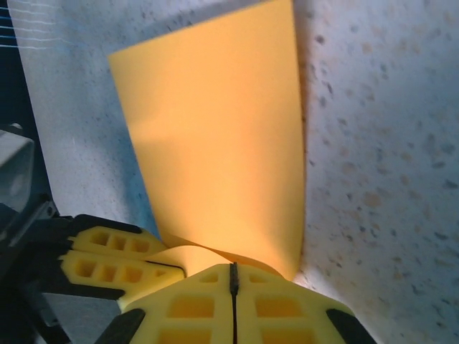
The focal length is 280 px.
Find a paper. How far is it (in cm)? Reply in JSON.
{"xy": [209, 89], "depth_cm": 10.4}
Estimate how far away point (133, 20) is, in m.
0.157
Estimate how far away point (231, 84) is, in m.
0.097
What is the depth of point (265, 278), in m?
0.078
